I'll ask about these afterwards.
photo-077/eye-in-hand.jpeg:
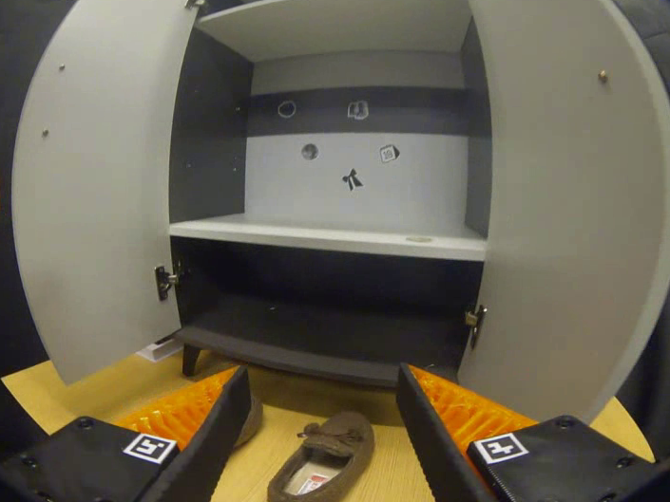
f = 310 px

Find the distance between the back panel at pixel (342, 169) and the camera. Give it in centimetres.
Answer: The depth is 61.4 cm.
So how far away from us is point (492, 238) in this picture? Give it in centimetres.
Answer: I'd estimate 29.5 cm.
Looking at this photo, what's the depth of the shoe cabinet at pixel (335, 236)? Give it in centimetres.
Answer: Looks like 36.9 cm.
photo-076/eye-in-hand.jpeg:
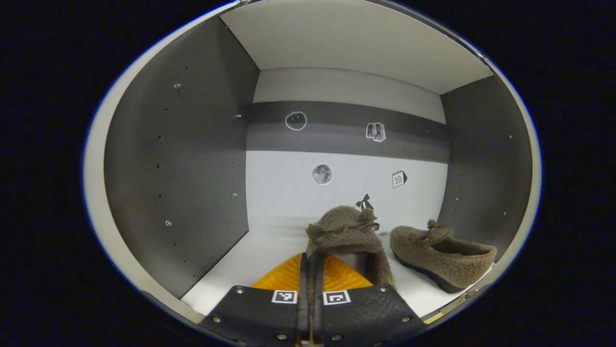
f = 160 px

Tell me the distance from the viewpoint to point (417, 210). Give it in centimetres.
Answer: It's about 33.7 cm away.
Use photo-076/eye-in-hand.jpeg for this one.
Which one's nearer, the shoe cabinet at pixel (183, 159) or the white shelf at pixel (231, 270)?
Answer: The closer one is the shoe cabinet.
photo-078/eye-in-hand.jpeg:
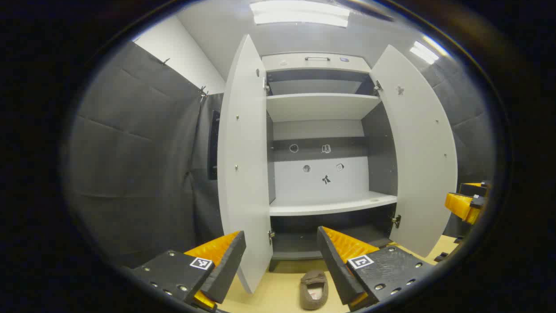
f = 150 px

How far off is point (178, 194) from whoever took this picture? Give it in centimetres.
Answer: Close to 78.0 cm.
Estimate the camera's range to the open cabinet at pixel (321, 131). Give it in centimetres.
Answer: Around 70.5 cm.
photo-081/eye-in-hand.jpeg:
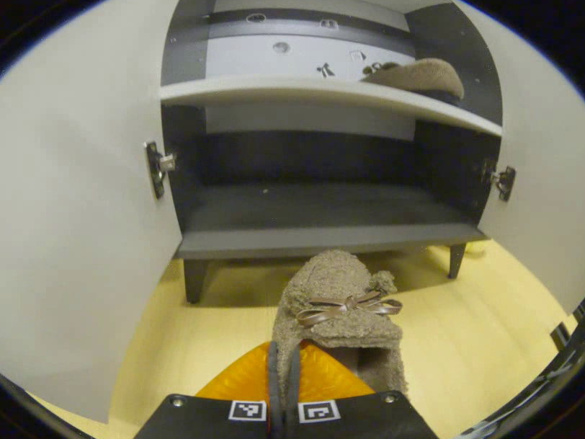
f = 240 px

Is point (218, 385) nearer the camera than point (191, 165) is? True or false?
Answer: True.
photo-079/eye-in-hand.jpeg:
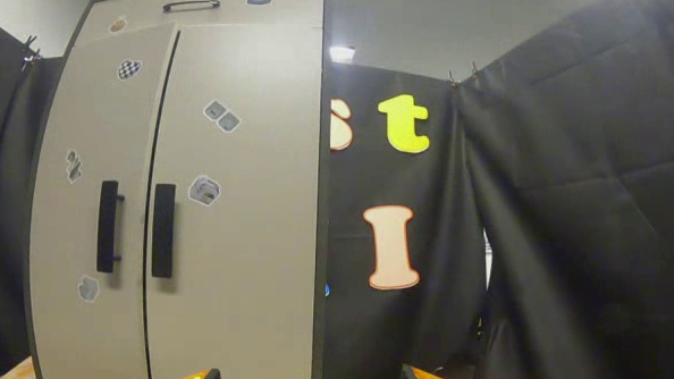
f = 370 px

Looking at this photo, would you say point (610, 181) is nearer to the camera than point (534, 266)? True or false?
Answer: True.
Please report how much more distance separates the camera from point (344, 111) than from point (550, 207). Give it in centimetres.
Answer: by 41.1 cm
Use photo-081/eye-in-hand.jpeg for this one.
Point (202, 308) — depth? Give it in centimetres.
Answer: Close to 28.5 cm.
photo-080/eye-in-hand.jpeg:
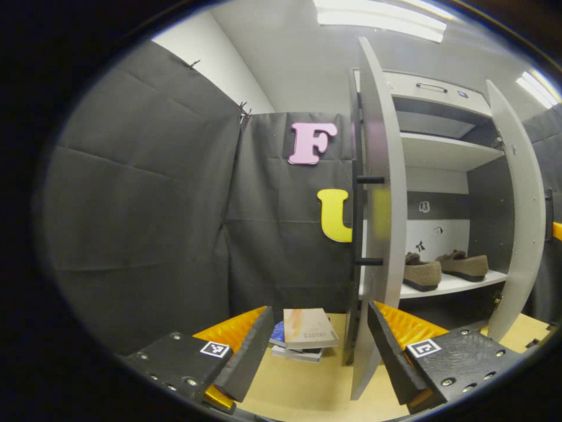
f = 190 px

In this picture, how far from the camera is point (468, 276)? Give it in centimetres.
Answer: It's 29.9 cm away.
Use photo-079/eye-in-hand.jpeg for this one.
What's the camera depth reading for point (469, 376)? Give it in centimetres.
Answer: Roughly 104.4 cm.
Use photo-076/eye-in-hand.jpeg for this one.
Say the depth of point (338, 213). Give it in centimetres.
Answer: About 14.5 cm from the camera.
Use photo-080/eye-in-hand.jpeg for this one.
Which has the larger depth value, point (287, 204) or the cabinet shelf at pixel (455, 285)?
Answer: Looks like point (287, 204).
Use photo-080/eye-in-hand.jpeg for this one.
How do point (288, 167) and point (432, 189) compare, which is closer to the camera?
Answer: Going with point (432, 189).
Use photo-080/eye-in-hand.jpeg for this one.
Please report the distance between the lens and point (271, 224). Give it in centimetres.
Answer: Looks like 104.5 cm.
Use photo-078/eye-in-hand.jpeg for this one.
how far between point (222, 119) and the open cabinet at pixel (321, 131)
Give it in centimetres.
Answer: Around 59.1 cm.
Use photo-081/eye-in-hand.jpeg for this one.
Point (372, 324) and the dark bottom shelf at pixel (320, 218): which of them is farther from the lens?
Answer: It would be the dark bottom shelf at pixel (320, 218).
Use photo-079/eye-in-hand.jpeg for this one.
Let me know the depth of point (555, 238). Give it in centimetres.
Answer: Point (555, 238) sits about 87.1 cm away.
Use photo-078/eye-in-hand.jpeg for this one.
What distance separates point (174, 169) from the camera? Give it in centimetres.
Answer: I'd say 81.9 cm.
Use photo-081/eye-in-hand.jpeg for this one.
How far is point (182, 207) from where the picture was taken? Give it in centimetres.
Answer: About 25.7 cm from the camera.
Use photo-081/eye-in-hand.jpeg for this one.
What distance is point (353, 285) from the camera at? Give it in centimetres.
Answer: It's roughly 14.5 cm from the lens.
